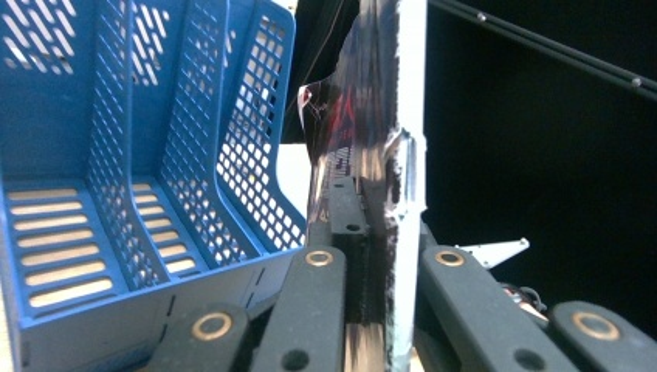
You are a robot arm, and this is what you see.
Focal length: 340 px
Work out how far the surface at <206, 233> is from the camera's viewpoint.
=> 388 mm
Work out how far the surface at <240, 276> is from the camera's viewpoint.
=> 289 mm
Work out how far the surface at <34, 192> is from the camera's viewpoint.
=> 368 mm
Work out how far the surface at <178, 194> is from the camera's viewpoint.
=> 427 mm
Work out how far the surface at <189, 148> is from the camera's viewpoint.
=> 395 mm
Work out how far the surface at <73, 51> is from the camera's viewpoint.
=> 326 mm
